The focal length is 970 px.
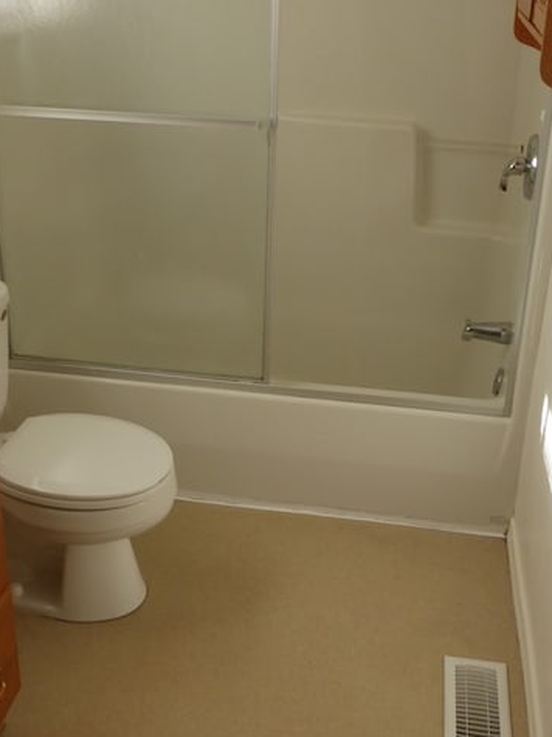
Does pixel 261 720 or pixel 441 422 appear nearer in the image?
pixel 261 720

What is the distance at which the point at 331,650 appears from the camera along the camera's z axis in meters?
2.35

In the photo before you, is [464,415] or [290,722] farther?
[464,415]

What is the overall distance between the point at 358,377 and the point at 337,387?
0.24 ft

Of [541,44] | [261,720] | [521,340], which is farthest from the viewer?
[521,340]

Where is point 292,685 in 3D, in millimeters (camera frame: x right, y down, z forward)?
(35, 712, 2241)

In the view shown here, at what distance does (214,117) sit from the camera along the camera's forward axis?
2.57 metres

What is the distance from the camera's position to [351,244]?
282cm

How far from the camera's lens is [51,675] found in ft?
7.32

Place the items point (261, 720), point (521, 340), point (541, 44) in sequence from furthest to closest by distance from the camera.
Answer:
point (521, 340) → point (261, 720) → point (541, 44)

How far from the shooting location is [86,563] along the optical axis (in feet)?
7.68

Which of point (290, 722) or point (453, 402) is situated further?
point (453, 402)

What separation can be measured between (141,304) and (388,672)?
4.08 ft

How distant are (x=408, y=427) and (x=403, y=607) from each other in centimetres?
49

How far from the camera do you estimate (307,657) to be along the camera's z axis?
232 cm

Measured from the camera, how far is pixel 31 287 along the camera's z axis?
2.85 metres

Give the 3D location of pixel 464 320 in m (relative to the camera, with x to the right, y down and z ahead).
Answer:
(0.54, -0.14, 2.81)

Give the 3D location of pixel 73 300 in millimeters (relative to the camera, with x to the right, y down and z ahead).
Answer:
(-602, -203, 2865)

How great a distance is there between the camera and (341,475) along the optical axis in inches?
110

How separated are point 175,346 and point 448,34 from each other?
1.15 metres

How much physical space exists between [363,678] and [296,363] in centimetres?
92

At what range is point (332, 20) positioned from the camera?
2.69 metres

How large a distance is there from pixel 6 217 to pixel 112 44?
1.91ft
